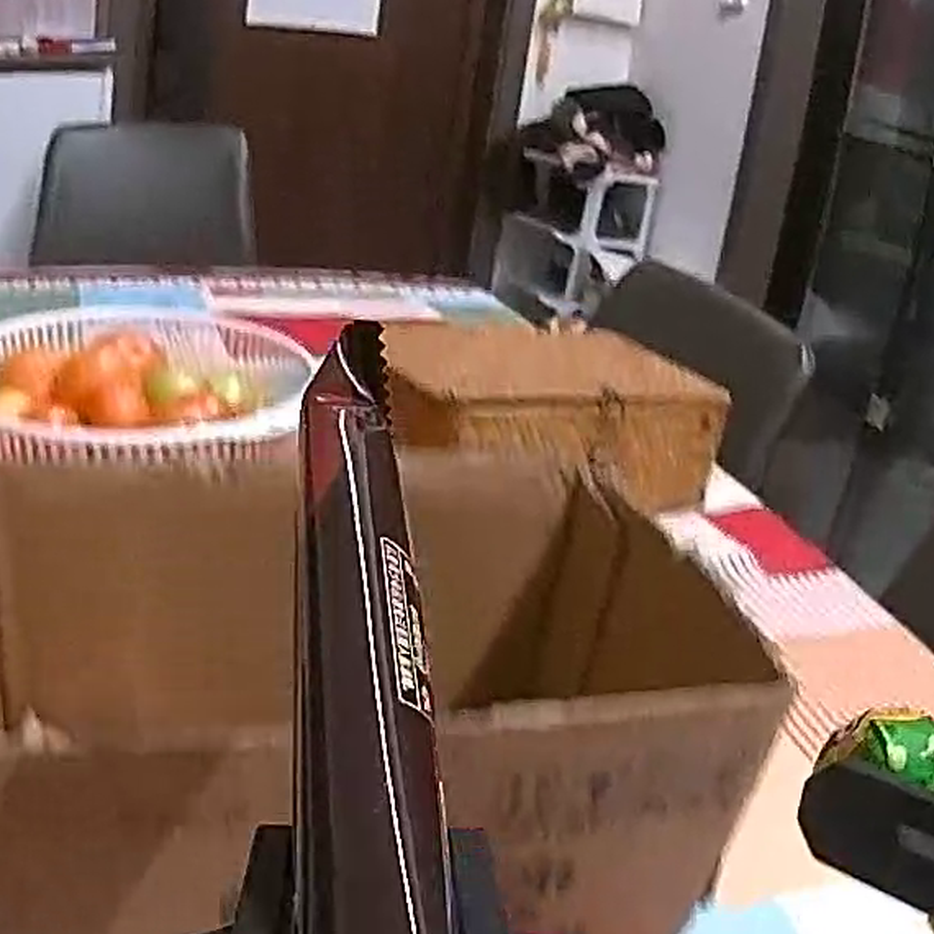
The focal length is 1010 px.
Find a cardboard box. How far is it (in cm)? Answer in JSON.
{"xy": [112, 638], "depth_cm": 36.7}
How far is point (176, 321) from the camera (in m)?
0.766
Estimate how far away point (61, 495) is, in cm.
33.1
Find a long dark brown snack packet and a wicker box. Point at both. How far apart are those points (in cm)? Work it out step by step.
Long dark brown snack packet: pixel (376, 890), depth ≈ 8.8 cm
Wicker box: pixel (466, 387), depth ≈ 62.1 cm
Difference across the image ≈ 17.2 cm
Depth difference = 62.1 - 8.8 = 53.3 cm
Distance = √(difference across the image² + depth difference²) = √(17.2² + 53.3²) = 56.0 cm
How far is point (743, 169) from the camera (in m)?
1.836
